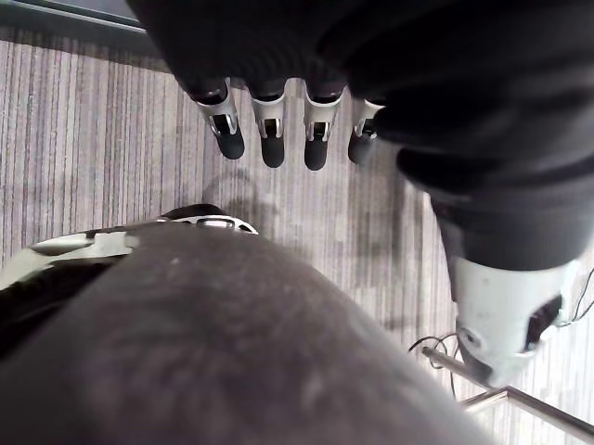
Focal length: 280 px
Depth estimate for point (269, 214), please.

Around 65.5 cm.

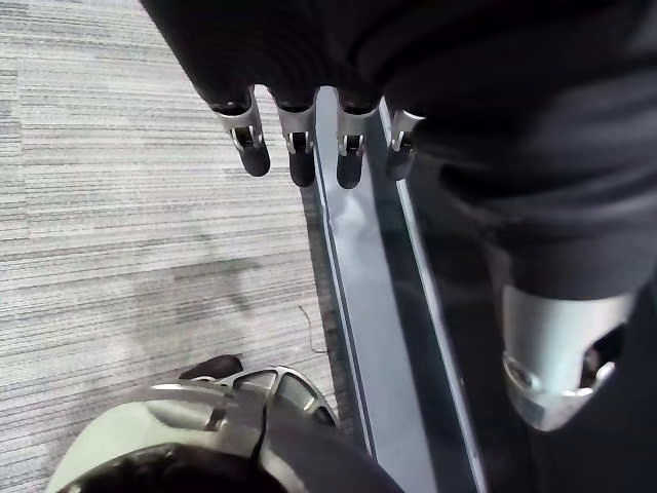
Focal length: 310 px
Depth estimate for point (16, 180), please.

Around 50.6 cm.

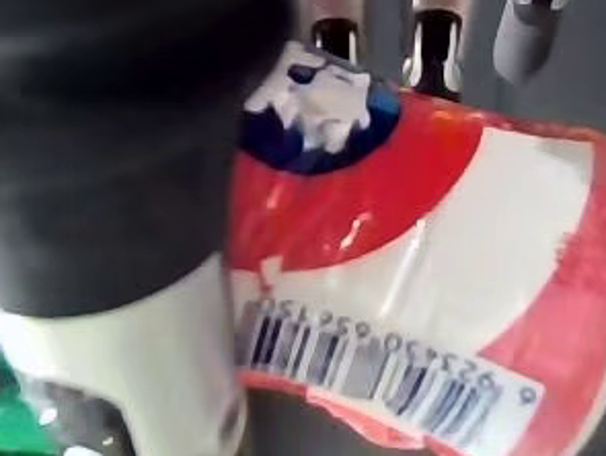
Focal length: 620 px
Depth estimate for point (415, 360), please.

Around 9.1 cm.

